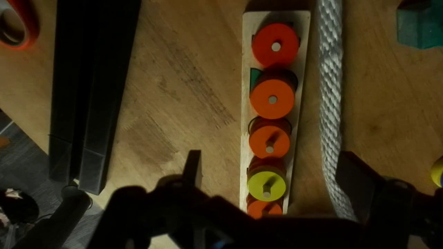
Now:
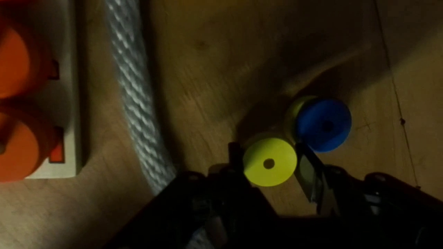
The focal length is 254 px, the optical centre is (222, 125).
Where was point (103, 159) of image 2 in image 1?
[304, 187]
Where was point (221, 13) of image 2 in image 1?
[392, 109]
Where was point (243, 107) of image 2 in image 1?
[400, 162]
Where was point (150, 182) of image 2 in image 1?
[333, 203]
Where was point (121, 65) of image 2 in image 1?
[327, 148]
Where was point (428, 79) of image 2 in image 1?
out of view
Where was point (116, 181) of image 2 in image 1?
[310, 198]
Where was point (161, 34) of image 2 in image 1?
[348, 124]
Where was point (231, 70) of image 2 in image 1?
[394, 141]
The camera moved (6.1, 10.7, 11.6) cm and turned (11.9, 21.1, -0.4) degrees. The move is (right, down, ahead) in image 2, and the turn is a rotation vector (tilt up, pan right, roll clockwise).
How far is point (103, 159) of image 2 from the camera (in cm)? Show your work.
Same point in image 1: (304, 187)
Lens distortion: small
With the camera's turn undone = (304, 187) rotated by (-11.9, -21.1, 0.4) degrees = (209, 243)
Parallax in x = 209 - 103 = 106 px
Pixels from centre = 209 - 222 = -13 px
Depth = (focal length * move right - pixels from centre * move ahead) / parallax = (254 * 6.1 - (-13) * 11.6) / 106 = (1549.4 - (-150.8)) / 106 = 1700.2 / 106 = 16.0 cm
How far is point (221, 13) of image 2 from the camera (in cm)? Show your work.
Same point in image 1: (392, 109)
Lens distortion: small
With the camera's turn undone = (392, 109) rotated by (-11.9, -21.1, 0.4) degrees = (280, 162)
Parallax in y = 162 - 13 = 149 px
Pixels from centre = 162 - 125 = 37 px
Depth = (focal length * move down - pixels from centre * move ahead) / parallax = (254 * 10.7 - 37 * 11.6) / 149 = (2717.8 - 429.2) / 149 = 2288.6 / 149 = 15.4 cm
